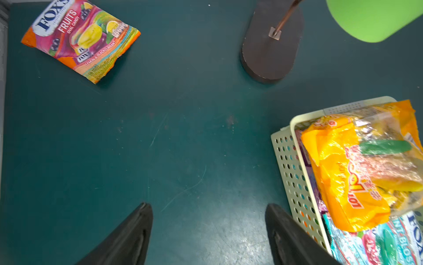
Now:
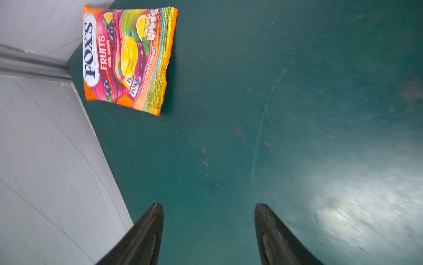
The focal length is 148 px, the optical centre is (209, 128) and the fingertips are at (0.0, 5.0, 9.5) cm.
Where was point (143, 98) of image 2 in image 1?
[88, 67]
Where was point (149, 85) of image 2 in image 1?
[98, 60]
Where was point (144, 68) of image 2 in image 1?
[100, 49]
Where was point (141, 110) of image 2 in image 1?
[81, 74]
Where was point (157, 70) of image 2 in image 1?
[109, 55]
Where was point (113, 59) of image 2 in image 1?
[75, 30]
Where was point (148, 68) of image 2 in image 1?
[103, 50]
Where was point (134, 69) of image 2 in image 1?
[90, 45]
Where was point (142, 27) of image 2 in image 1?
[112, 26]
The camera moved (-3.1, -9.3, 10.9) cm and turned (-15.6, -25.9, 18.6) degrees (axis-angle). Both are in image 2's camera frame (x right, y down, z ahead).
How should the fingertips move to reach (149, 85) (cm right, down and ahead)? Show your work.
In image 1: (98, 60)
Lens distortion: small, but non-square pixels can throw off triangulation
Depth ≈ 21.1 cm
Right of the camera ≈ -8.5 cm
Down from the camera ≈ -5.7 cm
Offset = (right, down, depth) - fingertips = (-8.5, -5.7, 21.1) - (0.0, 5.0, 9.5) = (-8.5, -10.7, 11.6) cm
Would the fingertips close on that exact spot? no
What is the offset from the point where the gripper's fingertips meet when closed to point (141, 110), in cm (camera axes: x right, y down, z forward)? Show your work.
In image 1: (81, 74)
Lens distortion: small, but non-square pixels can throw off triangulation
Depth ≈ 22.3 cm
Right of the camera ≈ -10.1 cm
Down from the camera ≈ -2.6 cm
Offset = (right, down, depth) - fingertips = (-10.1, -2.6, 22.3) - (0.0, 5.0, 9.5) = (-10.1, -7.6, 12.8) cm
Would the fingertips close on that exact spot? no
